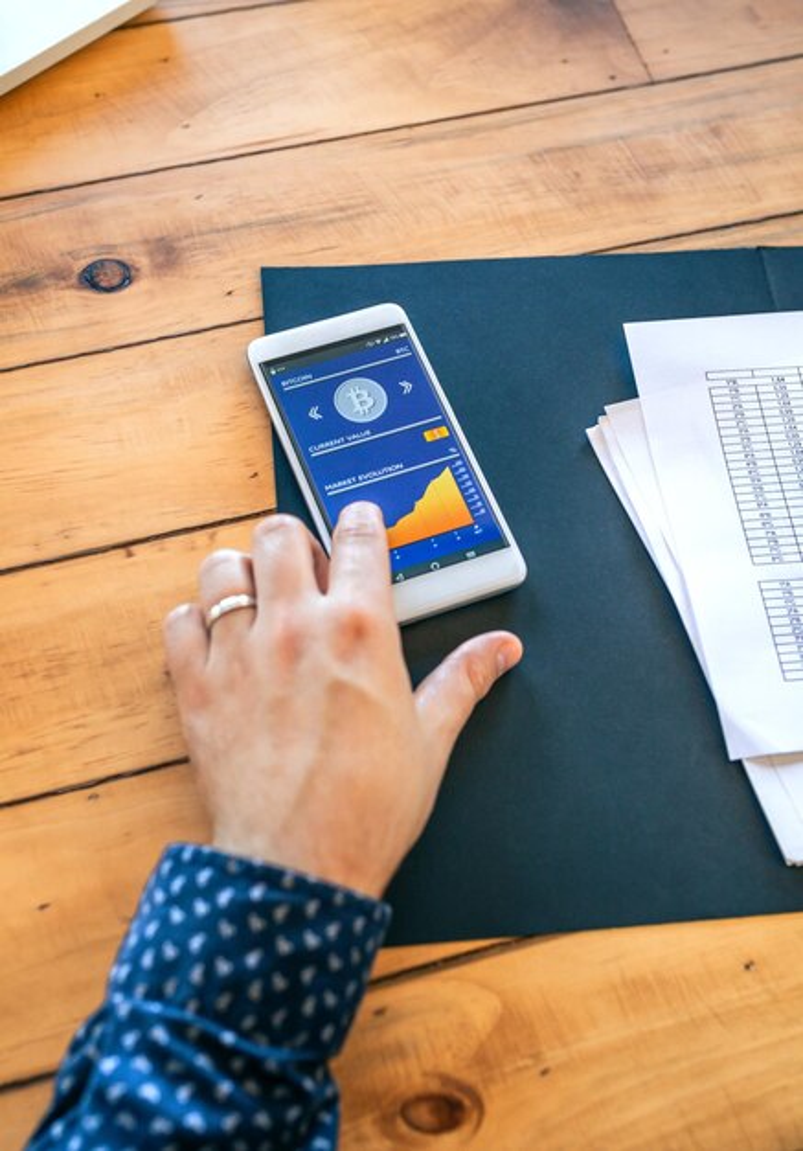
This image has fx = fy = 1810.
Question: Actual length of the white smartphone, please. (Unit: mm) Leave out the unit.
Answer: 152

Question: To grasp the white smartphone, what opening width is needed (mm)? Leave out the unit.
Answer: 80

